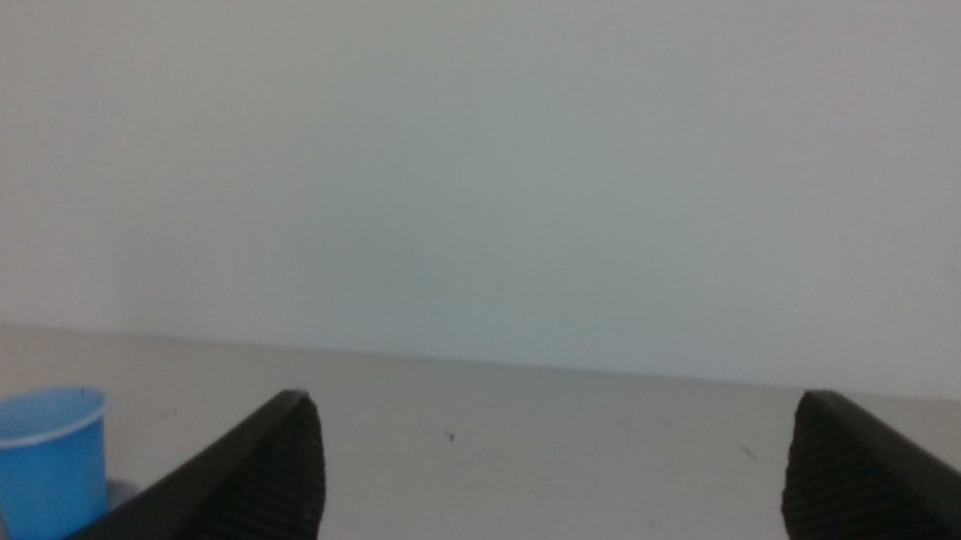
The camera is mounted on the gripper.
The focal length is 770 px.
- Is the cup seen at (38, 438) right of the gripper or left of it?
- left
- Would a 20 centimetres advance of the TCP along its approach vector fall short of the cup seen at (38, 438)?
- yes
